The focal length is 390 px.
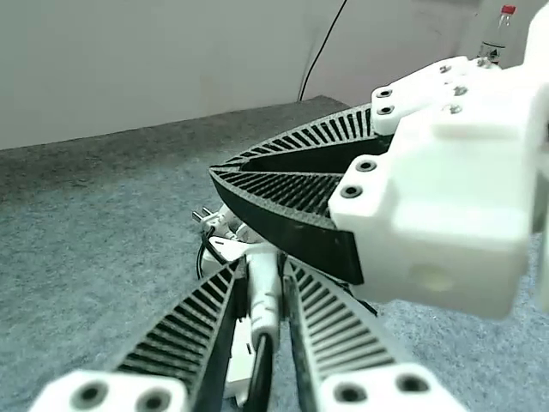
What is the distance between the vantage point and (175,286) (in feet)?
1.056

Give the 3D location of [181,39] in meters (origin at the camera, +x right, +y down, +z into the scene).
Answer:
(-0.127, -0.228, 0.533)

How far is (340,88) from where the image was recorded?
831 millimetres

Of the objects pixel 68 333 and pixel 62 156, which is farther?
pixel 62 156

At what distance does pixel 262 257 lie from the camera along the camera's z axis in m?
0.132

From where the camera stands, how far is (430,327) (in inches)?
12.68

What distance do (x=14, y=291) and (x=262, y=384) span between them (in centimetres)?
27.1

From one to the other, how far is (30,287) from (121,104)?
0.294 m

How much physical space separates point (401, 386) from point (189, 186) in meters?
0.442

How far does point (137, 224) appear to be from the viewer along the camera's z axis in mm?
398

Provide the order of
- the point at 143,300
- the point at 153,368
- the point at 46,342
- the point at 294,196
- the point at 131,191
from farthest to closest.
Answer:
1. the point at 131,191
2. the point at 143,300
3. the point at 46,342
4. the point at 294,196
5. the point at 153,368

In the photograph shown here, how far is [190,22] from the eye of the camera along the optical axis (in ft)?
1.744

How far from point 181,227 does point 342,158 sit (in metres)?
0.282

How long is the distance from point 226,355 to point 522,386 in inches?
11.01

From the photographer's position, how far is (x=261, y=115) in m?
0.734

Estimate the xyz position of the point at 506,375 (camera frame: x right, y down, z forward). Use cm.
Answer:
(17.4, 12.6, 28.9)

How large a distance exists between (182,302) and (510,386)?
11.23 inches

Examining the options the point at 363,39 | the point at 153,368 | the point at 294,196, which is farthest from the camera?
the point at 363,39

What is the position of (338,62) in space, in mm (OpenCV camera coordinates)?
(130, -290, 783)

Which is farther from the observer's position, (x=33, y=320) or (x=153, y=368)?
(x=33, y=320)

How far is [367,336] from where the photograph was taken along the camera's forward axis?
0.087m

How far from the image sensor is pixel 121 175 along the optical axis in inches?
19.37

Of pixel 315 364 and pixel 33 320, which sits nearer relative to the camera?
pixel 315 364
